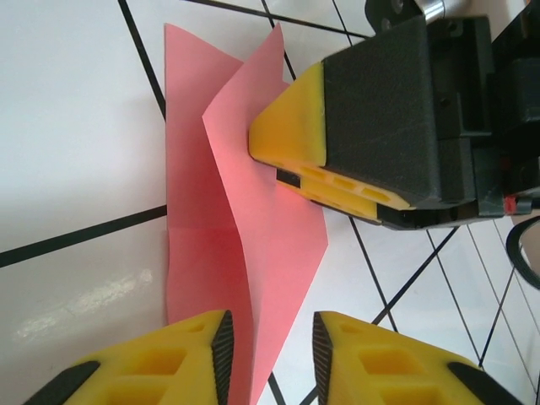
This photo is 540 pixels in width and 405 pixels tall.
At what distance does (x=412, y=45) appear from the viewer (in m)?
0.103

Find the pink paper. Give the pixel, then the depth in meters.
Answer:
(253, 245), 0.139 meters

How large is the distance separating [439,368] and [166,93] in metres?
0.136

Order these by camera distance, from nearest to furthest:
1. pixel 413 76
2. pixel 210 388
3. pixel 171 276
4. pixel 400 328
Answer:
pixel 210 388 < pixel 413 76 < pixel 171 276 < pixel 400 328

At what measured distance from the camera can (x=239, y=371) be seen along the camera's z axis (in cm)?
12.6

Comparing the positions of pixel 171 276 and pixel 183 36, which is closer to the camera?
pixel 171 276

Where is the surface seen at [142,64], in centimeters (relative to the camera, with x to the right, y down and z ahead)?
(-5.3, -5.9, 13.9)

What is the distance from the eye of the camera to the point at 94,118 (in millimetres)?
119

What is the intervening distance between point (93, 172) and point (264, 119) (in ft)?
0.212

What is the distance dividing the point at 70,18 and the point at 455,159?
0.475ft

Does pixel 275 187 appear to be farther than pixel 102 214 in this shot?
Yes

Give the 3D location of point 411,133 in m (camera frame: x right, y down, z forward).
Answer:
(0.043, -0.021, 0.100)

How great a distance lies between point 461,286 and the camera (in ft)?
0.971

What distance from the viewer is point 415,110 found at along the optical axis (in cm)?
10.1

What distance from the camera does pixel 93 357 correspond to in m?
0.067

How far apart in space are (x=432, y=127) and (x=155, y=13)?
0.130 metres

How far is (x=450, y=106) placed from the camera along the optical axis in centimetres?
10.6

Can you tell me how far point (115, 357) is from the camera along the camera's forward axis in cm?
6.6
